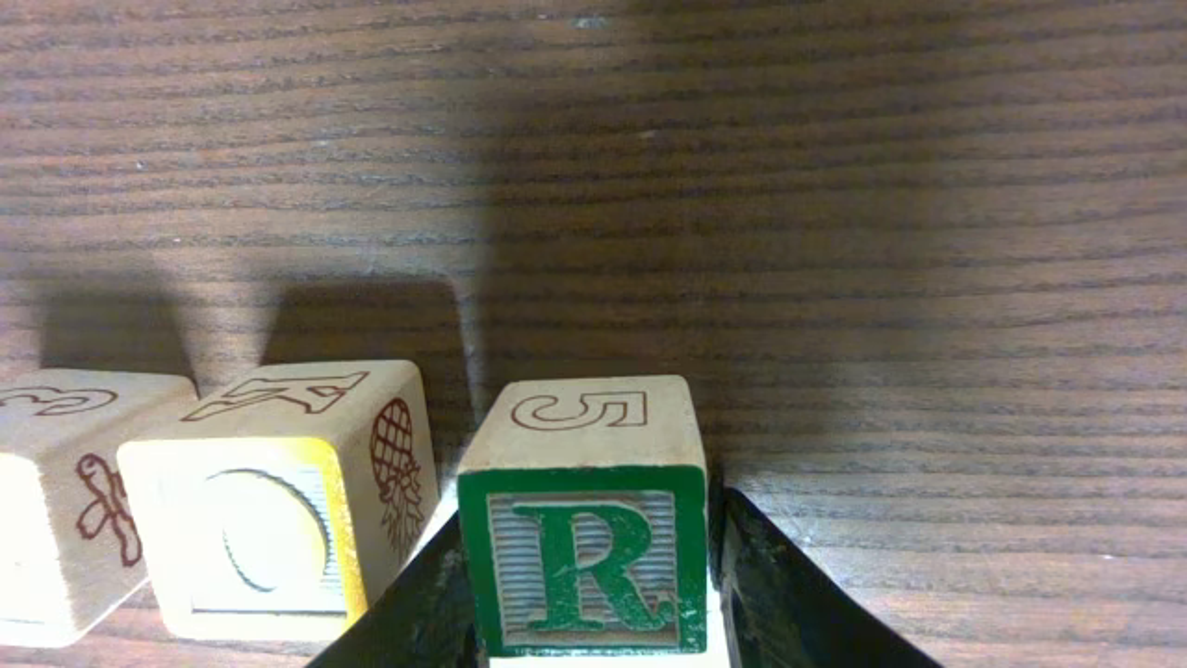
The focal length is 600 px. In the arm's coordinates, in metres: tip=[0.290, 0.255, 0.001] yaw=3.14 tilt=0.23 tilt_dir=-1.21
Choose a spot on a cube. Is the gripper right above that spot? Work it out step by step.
Cube: pixel (583, 462)
Going straight down, the gripper lands at: (585, 552)
Error right in the picture ≈ 0.002 m
Error up in the picture ≈ 0.024 m
Picture right, in the arm's axes = (cos(yaw), sin(yaw)) = (cos(3.14), sin(3.14)) = (-1.000, 0.002)
Picture up, in the arm's axes = (-sin(yaw), cos(yaw)) = (-0.002, -1.000)
Move = error right × picture right + error up × picture up = 0.002 × (-1.000, 0.002) + 0.024 × (-0.002, -1.000) = (-0.002, -0.024) m
New position = tip + move = (0.290, 0.255) + (-0.002, -0.024) = (0.288, 0.231) m
Length of the move = √((-0.002)² + (-0.024)²) = 0.024 m
Lined up (within 0.02 m)? 0.024 ≥ 0.02, so no
